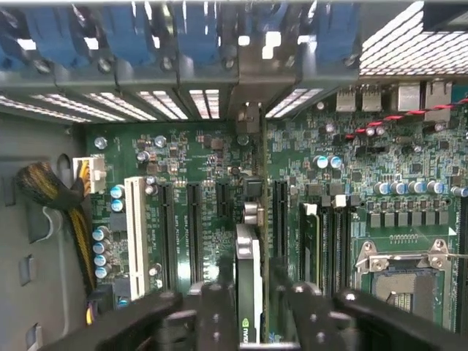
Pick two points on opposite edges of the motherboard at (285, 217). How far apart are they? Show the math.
Real size ≈ 27.4 cm
Endpoints: (92, 216), (459, 218)
Apparent size = √((459 - 92)² + (218 - 216)²) = 367 px
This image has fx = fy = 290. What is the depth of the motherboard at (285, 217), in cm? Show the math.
Depth = focal length × real size / apparent size = 290 × 27.4 / 367 = 21.7 cm
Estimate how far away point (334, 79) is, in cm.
9.9
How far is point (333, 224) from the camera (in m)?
0.21
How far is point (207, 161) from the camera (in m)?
0.21
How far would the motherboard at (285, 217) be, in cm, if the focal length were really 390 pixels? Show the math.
Depth = focal length × real size / apparent size = 390 × 27.4 / 367 = 29.1 cm
